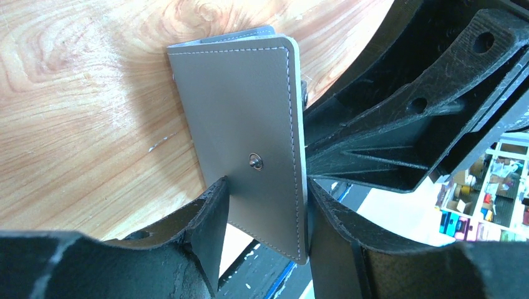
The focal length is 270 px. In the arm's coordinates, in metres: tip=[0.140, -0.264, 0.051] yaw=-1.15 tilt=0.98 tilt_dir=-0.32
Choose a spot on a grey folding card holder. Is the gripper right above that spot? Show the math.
Grey folding card holder: at (236, 68)
Where the gripper would land: (217, 166)
Error right in the image ≈ -0.028 m, ignoring height (the point only appears right of the landing spot because of the viewpoint)
Error up in the image ≈ 0.060 m
Image right, in the arm's axes = (cos(yaw), sin(yaw)) = (cos(-1.15), sin(-1.15)) = (0.408, -0.913)
Image up, in the arm's axes = (-sin(yaw), cos(yaw)) = (0.913, 0.408)
Move = error right × image right + error up × image up = -0.028 × (0.408, -0.913) + 0.060 × (0.913, 0.408) = (0.043, 0.050) m
New position = tip + move = (0.140, -0.264) + (0.043, 0.050) = (0.183, -0.214) m
Distance to move = √(0.043² + 0.050²) = 0.066 m
Lined up (within 0.02 m)? 0.066 ≥ 0.02, so no
